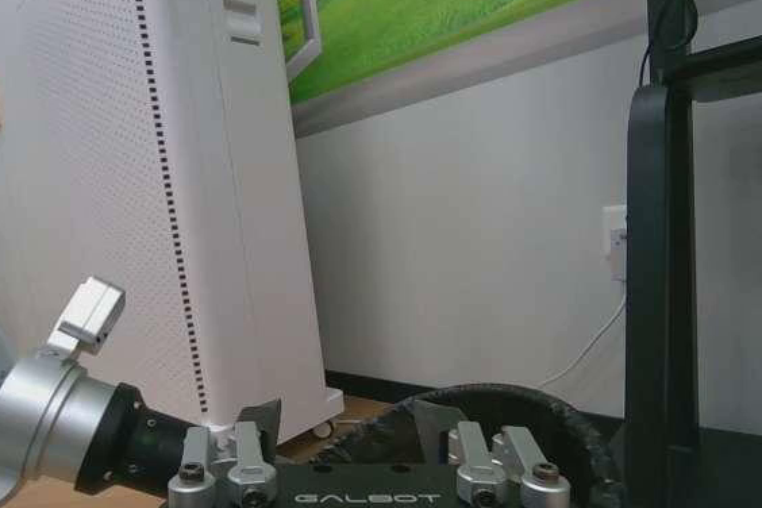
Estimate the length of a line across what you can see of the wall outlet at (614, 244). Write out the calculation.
Real size ~ 12.2 cm
Opposite edges: (614, 206), (614, 280)
Apparent size = 280 - 206 = 74 px
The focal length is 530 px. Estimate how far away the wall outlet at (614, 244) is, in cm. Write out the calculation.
Distance = focal length * real size / apparent size = 530 * 12.2 / 74 = 87.4 cm
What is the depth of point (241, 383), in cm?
94.9
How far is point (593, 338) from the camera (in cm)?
93.2
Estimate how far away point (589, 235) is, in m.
0.905
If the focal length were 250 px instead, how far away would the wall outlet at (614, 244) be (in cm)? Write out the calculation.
Distance = focal length * real size / apparent size = 250 * 12.2 / 74 = 41.2 cm
